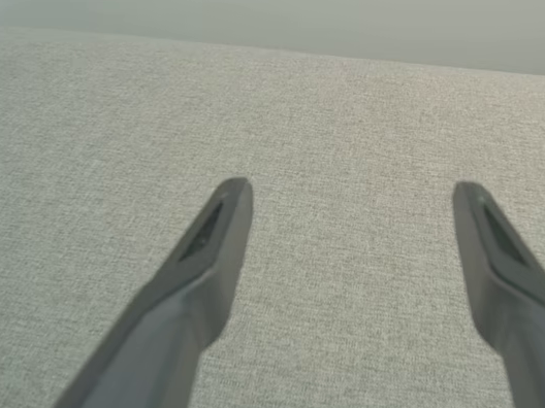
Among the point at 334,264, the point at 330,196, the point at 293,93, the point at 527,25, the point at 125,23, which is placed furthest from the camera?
the point at 125,23

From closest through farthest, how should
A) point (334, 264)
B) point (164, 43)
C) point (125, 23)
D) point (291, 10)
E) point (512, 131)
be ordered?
point (334, 264)
point (512, 131)
point (164, 43)
point (291, 10)
point (125, 23)

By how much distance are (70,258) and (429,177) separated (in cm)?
20.4

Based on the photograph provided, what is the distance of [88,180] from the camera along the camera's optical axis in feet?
1.032

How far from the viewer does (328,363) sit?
0.226 meters

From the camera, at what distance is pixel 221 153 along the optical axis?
1.074 feet

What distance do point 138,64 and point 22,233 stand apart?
0.634 feet

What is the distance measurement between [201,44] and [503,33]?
0.359 m

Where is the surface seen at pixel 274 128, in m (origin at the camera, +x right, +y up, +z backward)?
(0.001, 0.052, -0.345)

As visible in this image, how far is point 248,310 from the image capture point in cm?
24.6

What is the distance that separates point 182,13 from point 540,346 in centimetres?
70.6

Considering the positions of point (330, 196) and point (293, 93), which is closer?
point (330, 196)

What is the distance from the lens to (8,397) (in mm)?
228

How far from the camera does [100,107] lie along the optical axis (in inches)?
14.66

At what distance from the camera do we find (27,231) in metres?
0.289

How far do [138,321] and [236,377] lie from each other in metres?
0.157

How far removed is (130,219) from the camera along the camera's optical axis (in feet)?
0.947

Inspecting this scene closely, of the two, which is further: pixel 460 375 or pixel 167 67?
pixel 167 67

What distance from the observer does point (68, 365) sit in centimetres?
23.5

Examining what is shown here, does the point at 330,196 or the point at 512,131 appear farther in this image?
the point at 512,131

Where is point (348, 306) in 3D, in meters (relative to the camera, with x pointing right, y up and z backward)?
(0.036, -0.048, -0.243)

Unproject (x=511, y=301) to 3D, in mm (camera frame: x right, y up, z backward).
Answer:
(37, -15, -76)

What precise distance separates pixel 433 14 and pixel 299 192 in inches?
15.68
